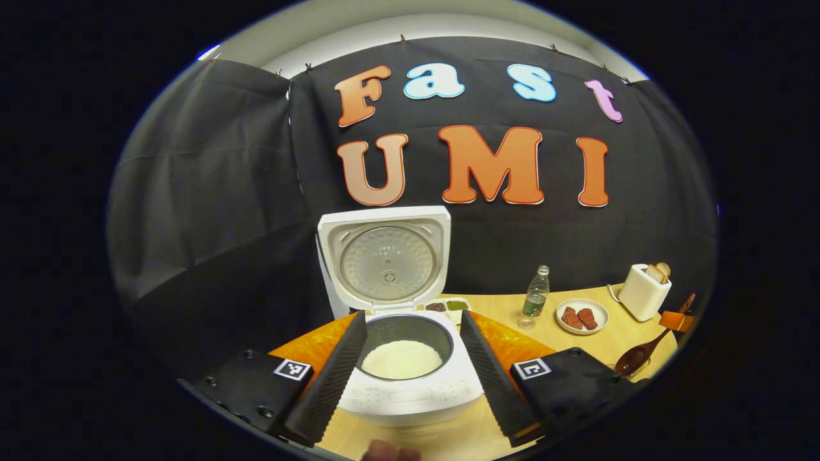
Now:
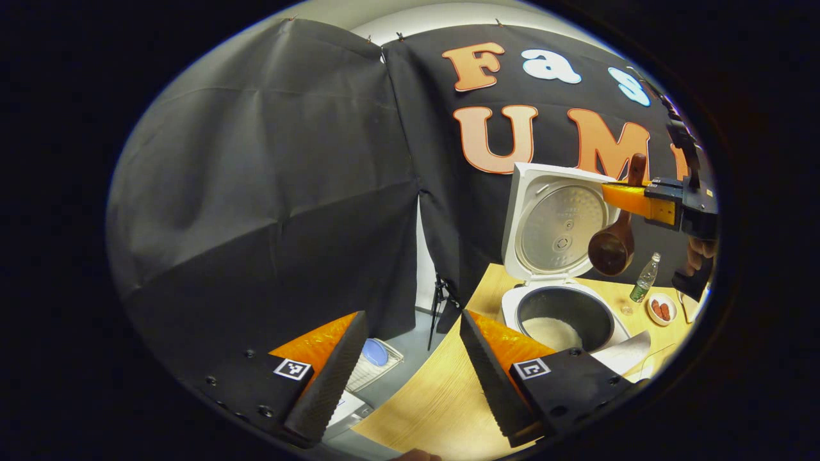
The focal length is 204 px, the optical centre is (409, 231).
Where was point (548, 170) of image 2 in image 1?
[344, 220]
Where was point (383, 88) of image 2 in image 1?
[280, 130]
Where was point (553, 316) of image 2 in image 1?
[410, 339]
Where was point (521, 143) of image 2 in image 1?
[393, 173]
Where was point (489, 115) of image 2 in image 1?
[365, 149]
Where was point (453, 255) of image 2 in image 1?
hidden
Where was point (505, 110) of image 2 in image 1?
[378, 142]
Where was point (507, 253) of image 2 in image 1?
[337, 291]
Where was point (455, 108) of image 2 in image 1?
[338, 145]
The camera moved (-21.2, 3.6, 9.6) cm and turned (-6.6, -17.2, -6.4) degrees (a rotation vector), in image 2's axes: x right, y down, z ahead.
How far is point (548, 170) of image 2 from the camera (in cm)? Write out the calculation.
Match in image 1: (344, 220)
Lens distortion: too large to triangulate
Depth ≈ 24.2 cm
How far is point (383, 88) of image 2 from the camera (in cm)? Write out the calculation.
Match in image 1: (280, 130)
Lens distortion: too large to triangulate
Depth ≈ 67.9 cm
